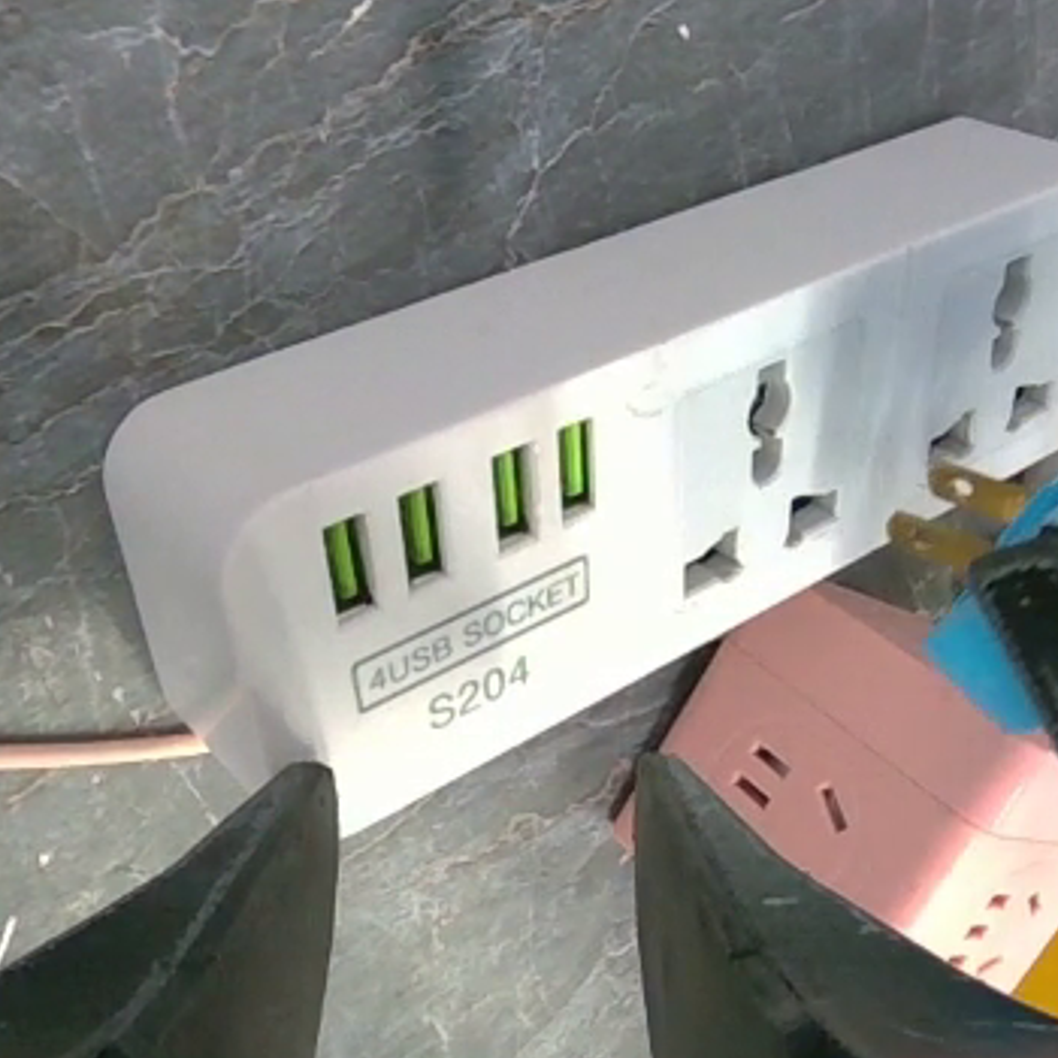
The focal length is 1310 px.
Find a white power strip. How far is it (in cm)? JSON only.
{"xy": [491, 494], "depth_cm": 14.7}
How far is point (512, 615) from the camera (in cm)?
15.7
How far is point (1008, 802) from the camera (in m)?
0.196
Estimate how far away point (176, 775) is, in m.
0.178
